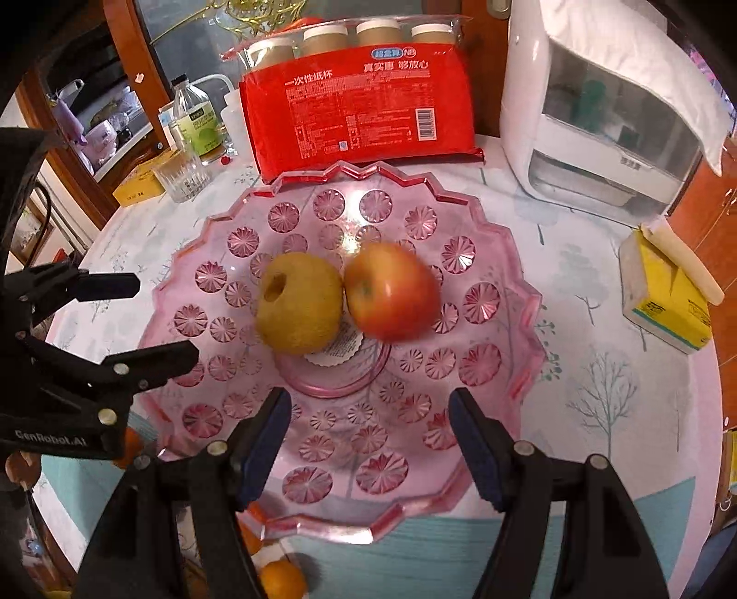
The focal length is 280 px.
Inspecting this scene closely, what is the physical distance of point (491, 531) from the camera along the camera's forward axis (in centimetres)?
13.9

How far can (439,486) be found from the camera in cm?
10.8

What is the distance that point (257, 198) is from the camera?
22.5 cm

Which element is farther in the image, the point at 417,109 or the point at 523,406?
the point at 417,109

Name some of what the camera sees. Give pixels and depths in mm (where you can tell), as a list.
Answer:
- white appliance [593, 115]
- apple [392, 290]: 168 mm
- pear [299, 309]: 173 mm
- yellow box [663, 294]
- bowl [484, 369]: 151 mm
- glass [179, 178]

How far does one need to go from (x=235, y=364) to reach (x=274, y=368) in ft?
0.10

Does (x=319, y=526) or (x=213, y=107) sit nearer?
(x=319, y=526)

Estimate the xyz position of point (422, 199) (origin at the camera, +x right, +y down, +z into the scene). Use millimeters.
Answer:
(42, -94, 209)

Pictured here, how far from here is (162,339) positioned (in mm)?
168

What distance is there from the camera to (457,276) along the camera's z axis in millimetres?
195

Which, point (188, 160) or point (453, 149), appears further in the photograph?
point (188, 160)

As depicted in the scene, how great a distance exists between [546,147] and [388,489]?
31.8cm

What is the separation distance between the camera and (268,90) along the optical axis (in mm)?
228

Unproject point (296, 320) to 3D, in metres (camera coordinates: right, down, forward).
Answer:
(-0.046, 0.002, 0.174)

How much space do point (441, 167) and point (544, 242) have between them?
0.529ft

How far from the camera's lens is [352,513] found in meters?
0.11

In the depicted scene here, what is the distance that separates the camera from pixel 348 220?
23.8cm

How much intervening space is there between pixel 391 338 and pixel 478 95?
0.40m
